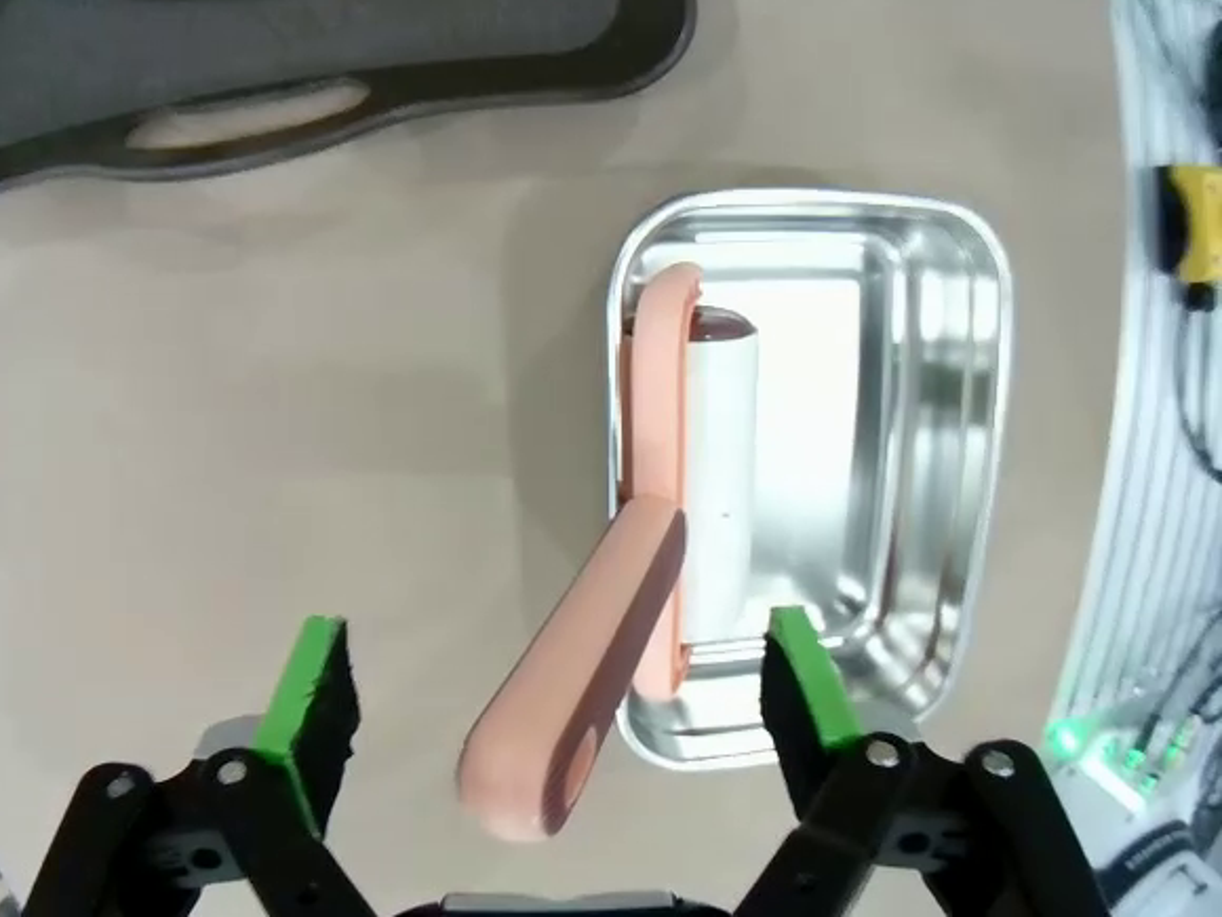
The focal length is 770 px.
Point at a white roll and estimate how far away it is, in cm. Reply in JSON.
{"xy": [723, 348], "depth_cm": 21.1}
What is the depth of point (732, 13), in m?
0.232
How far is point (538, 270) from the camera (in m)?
0.250
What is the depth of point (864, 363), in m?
0.265
